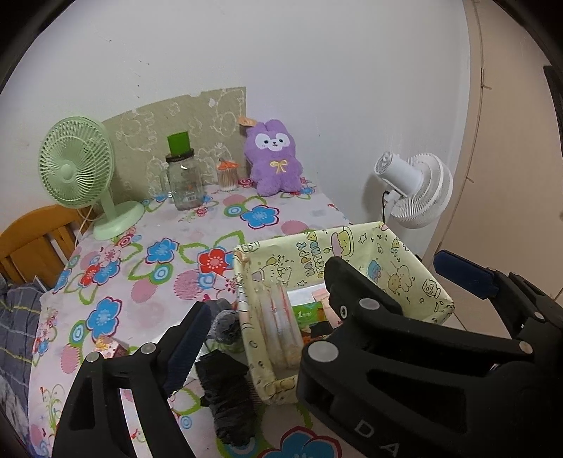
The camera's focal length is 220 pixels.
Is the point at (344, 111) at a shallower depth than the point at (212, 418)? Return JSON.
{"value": false}
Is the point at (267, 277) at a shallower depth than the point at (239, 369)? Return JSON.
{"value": false}
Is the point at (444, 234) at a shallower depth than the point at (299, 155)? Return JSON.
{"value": false}
